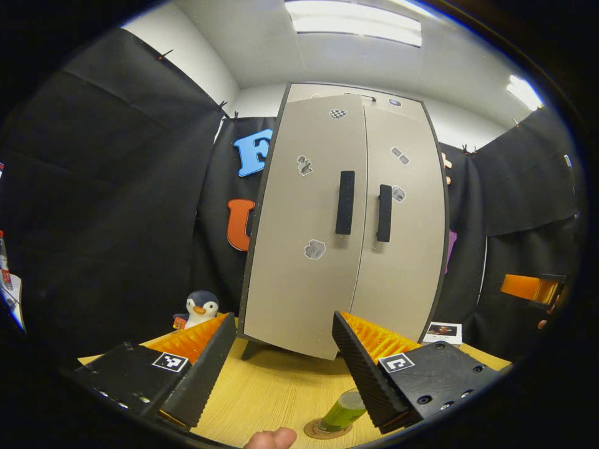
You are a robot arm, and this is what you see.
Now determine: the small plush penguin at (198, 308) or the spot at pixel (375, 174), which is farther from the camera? The small plush penguin at (198, 308) lies farther out.
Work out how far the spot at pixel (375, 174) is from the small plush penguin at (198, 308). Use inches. Around 24.0 inches, point to point.
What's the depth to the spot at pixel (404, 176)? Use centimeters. Estimated at 39.5 centimeters.
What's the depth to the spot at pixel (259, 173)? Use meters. Depth: 1.026 meters.
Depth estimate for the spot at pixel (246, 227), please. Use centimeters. I'd say 94.2 centimeters.
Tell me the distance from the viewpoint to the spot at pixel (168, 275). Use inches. I'd say 28.6 inches.
